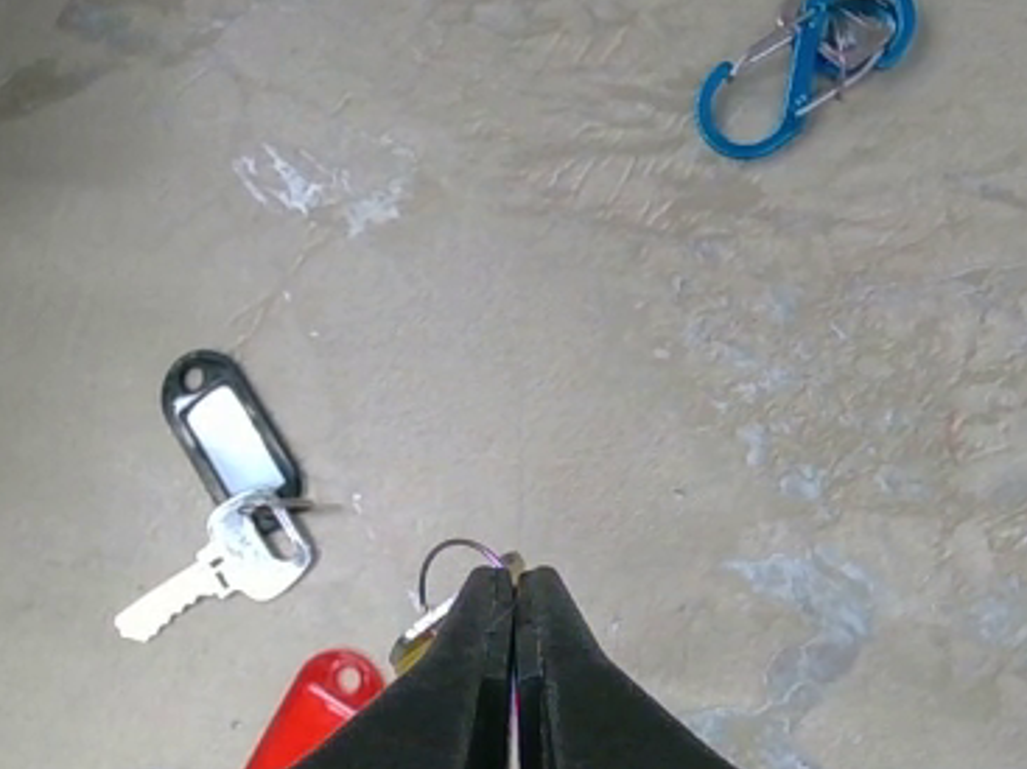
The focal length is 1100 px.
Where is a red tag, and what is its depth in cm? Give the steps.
Location: (309, 711)
Edge pixels: (249, 758), (368, 656)
Size in pixels = sqrt((368 - 249)^2 + (758 - 656)^2) = 157 px
True size ≈ 3.7 cm
Depth = focal length * true size / size in pixels = 1100 * 3.7 / 157 = 25.9 cm
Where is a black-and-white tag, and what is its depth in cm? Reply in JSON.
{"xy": [230, 426], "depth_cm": 26.4}
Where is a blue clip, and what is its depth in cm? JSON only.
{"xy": [812, 54], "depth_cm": 23.8}
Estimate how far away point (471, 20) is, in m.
0.264
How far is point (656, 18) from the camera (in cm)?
25.4
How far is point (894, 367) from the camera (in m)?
0.236
